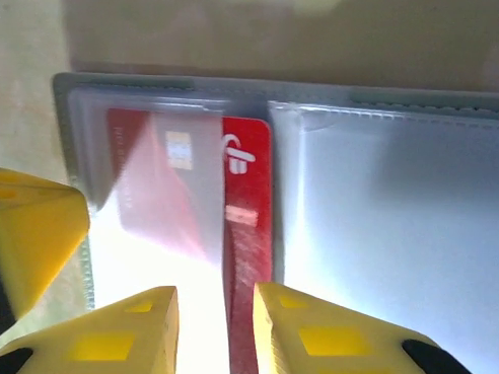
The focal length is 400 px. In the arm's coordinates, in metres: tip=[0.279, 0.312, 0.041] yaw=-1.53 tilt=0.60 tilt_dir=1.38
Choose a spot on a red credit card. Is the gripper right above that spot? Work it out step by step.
Red credit card: pixel (247, 137)
Spot straight below the gripper: (256, 260)
Offset right in the picture ≈ -0.003 m
Offset up in the picture ≈ 0.035 m
Picture right, in the arm's axes = (cos(yaw), sin(yaw)) = (cos(-1.53), sin(-1.53)) = (0.041, -0.999)
Picture up, in the arm's axes = (-sin(yaw), cos(yaw)) = (0.999, 0.041)
Move = offset right * picture right + offset up * picture up = -0.003 * (0.041, -0.999) + 0.035 * (0.999, 0.041) = (0.035, 0.004) m
Target = tip + move = (0.279, 0.312) + (0.035, 0.004) = (0.314, 0.316) m
Length of the move = sqrt(0.035^2 + 0.004^2) = 0.035 m
Lined up (within 0.02 m)? 0.035 >= 0.02, so no
